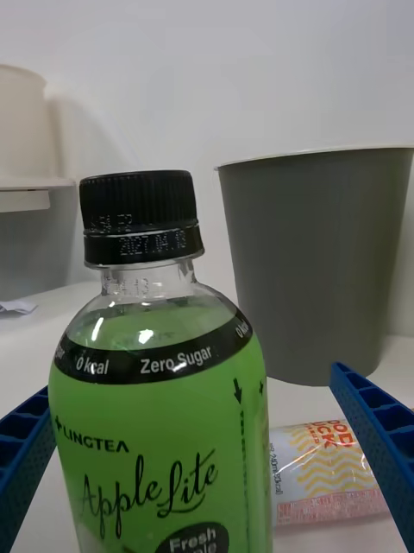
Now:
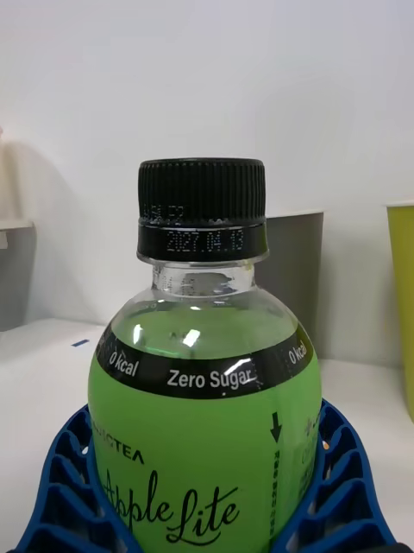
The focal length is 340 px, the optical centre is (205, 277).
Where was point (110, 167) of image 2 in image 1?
[154, 116]
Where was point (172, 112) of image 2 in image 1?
[224, 46]
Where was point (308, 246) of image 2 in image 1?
[390, 192]
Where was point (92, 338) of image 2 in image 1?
hidden
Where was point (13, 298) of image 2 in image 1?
[55, 259]
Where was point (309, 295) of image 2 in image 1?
[384, 253]
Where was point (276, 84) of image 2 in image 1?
out of view
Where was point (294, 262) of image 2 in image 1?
[371, 210]
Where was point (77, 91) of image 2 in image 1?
[119, 30]
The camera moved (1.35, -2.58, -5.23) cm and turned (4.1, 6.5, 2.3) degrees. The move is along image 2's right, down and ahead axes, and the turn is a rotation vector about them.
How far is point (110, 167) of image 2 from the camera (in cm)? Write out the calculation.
Match in image 1: (154, 116)
Lens distortion: small
Corrected for the turn = (154, 116) rotated by (-4.1, -6.5, -2.3) degrees = (110, 144)
Shift in y = 144 - 167 = -23 px
Pixels from centre = 144 - 277 = -133 px
Depth = (focal length * move down - pixels from centre * move ahead) / shift = (340 * (-2.58) - (-133) * (-5.23)) / (-23) = (-877.2 - 695.59) / (-23) = -1572.79 / (-23) = 68.4 cm
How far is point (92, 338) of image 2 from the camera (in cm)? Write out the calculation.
Match in image 1: hidden, so can't triangulate
Depth by eye ≈ 71.5 cm
